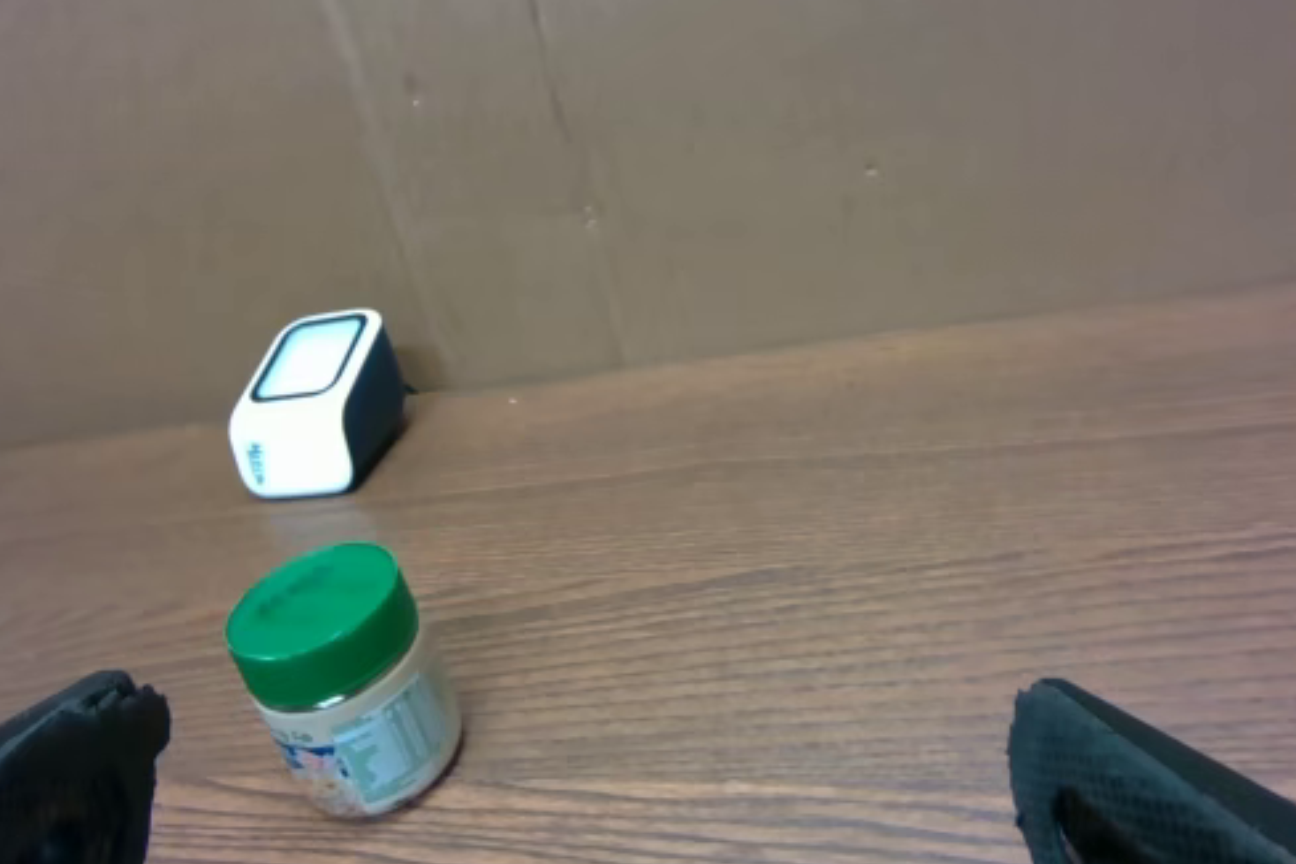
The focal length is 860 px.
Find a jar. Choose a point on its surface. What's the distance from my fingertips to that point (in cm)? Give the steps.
Where the fingertips would meet: at (600, 720), depth ~ 9.5 cm
Jar: at (329, 642), depth ~ 29.1 cm
Forward = object depth - fingertip depth = 29.1 - 9.5 = 19.6 cm
Right of the fingertips ~ -9.2 cm
Down from the fingertips ~ 4.6 cm
Distance = sqrt(forward**2 + right**2 + down**2) = sqrt(19.6**2 + (-9.2)**2 + 4.6**2) = 22.1 cm
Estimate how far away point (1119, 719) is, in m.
0.081
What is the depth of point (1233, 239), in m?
0.534
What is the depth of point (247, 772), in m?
0.362
